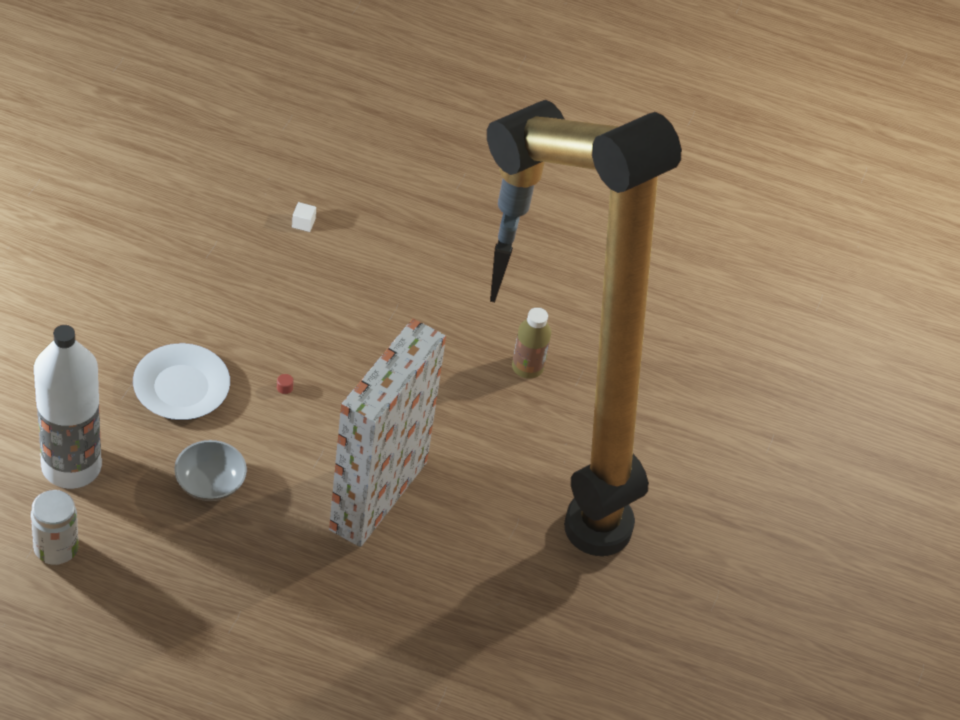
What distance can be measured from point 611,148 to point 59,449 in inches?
38.11

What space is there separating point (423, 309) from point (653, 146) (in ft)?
2.843

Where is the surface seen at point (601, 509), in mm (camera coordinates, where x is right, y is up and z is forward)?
(176, -216, 3285)

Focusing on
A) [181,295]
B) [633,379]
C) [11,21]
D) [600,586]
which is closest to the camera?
[633,379]

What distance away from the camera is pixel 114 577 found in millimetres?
3273

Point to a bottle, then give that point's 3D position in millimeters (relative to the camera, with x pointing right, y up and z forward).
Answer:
(68, 411), at (-582, -73, 3214)

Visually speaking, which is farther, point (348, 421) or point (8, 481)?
point (8, 481)

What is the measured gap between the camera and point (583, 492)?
3311mm

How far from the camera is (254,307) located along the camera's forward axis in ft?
11.854

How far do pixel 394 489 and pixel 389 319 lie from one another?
0.367 metres

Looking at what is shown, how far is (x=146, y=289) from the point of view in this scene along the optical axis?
361.2 cm

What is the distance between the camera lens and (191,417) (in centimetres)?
344.4

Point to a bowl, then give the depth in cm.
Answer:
[210,470], 340.3 cm

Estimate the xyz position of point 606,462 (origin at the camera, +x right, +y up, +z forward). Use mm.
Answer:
(181, -147, 3253)

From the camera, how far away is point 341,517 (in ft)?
10.898

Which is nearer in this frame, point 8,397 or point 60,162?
point 8,397

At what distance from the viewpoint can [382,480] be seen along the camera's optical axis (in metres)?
3.283

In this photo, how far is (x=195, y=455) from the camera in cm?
340.3

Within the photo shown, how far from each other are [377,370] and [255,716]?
0.510m
